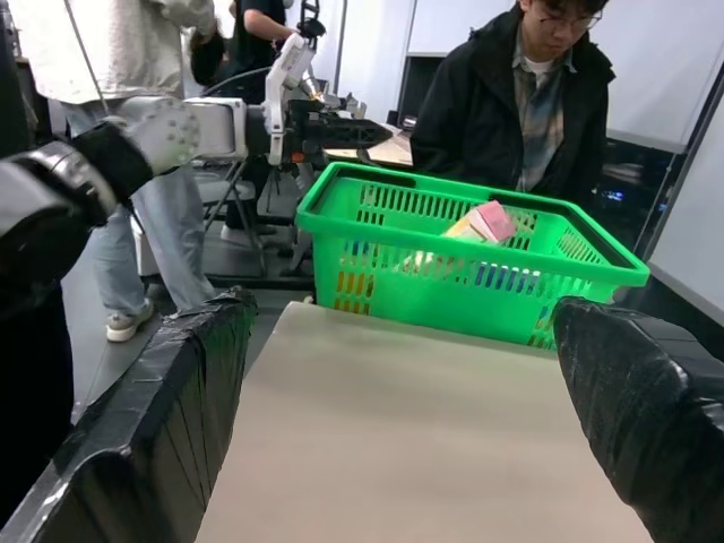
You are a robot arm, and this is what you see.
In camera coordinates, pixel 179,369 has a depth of 6.5 cm.
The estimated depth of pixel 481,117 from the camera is 96.0 cm.
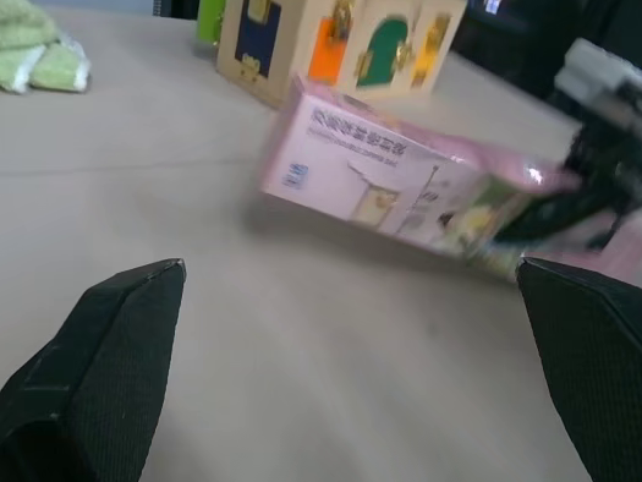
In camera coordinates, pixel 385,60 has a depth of 52.5 cm.
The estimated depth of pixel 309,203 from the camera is 27.3 cm.
